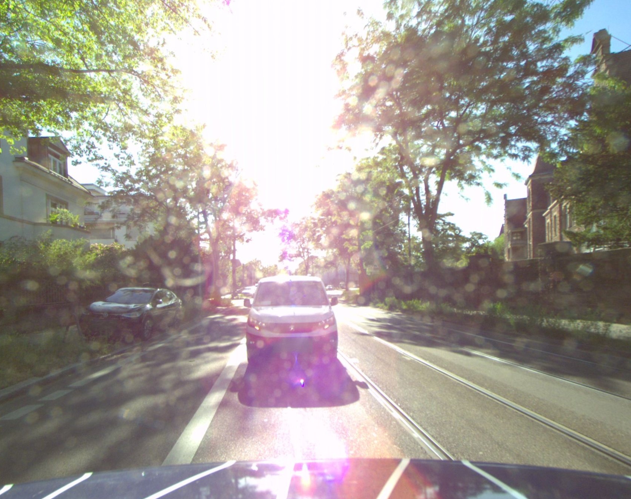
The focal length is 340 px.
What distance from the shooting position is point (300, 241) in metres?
76.6

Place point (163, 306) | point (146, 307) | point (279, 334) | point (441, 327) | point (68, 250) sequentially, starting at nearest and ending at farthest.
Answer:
1. point (279, 334)
2. point (146, 307)
3. point (163, 306)
4. point (441, 327)
5. point (68, 250)

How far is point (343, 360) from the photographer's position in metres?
7.32

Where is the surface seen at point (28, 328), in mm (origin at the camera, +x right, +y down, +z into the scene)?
(-9493, 2579, 10263)

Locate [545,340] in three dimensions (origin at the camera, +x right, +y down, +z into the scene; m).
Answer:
(5.93, 2.41, 9.06)

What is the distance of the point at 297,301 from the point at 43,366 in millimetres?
5554

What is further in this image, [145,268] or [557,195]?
[145,268]

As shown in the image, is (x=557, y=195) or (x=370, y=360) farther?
(x=557, y=195)

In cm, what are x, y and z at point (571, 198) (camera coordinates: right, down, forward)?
(1141, -219, 1656)

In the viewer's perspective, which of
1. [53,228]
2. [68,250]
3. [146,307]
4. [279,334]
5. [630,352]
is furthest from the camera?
[53,228]

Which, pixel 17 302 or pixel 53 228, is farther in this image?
pixel 53 228

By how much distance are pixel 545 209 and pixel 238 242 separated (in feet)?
162

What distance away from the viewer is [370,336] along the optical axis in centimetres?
1071

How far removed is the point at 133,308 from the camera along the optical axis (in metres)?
9.99

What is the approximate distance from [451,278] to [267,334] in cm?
1727

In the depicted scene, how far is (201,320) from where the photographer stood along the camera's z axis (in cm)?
1705

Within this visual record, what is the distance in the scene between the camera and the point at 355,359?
7.37 metres

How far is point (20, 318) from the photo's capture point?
32.7ft

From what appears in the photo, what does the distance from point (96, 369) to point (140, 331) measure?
241 cm

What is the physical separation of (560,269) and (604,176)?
13.8 feet

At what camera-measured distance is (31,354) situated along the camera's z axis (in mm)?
6112

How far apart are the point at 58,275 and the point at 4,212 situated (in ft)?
19.2

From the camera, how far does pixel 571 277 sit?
41.2ft
